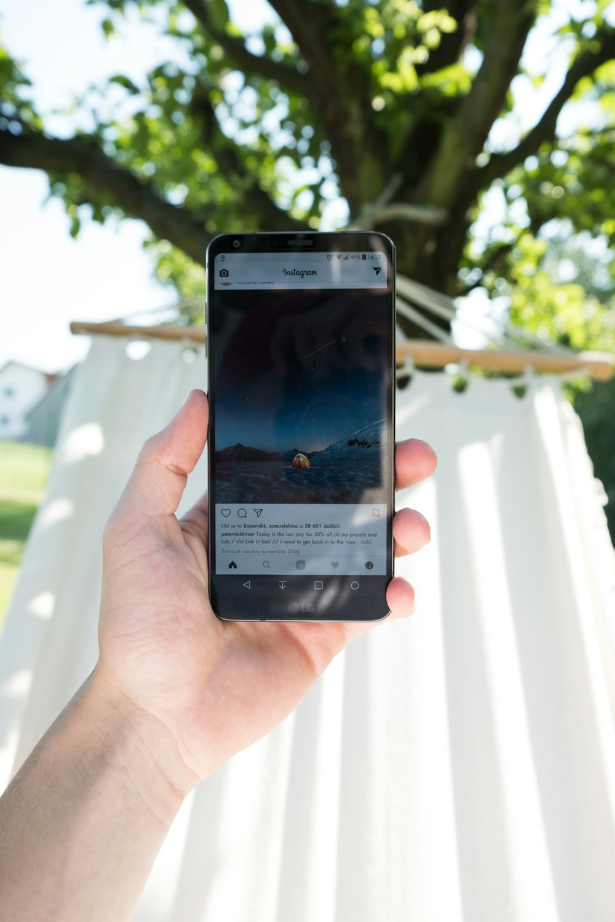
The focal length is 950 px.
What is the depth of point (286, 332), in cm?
36.8
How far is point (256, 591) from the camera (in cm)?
36.0
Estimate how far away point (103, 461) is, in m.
0.53
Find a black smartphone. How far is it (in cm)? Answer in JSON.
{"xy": [301, 425], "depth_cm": 36.4}
